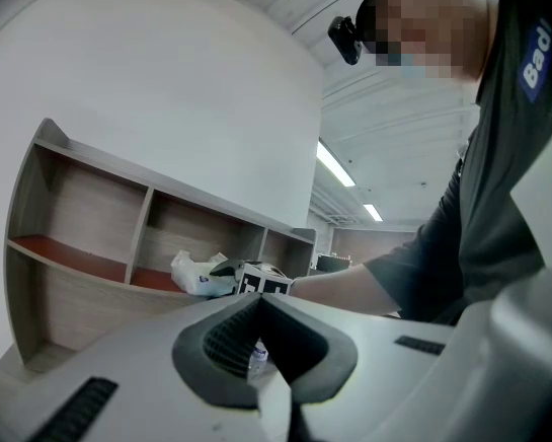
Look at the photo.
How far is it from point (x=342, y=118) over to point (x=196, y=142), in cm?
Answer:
Estimated: 201.2 cm.
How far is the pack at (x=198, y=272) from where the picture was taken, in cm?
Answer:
Around 31.0 cm.
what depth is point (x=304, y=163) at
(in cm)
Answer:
It's 78.1 cm away.
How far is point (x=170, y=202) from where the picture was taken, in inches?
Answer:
Maybe 14.9 in.
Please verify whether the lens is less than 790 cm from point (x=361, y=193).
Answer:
yes
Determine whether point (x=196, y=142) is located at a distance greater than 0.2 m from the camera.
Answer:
yes
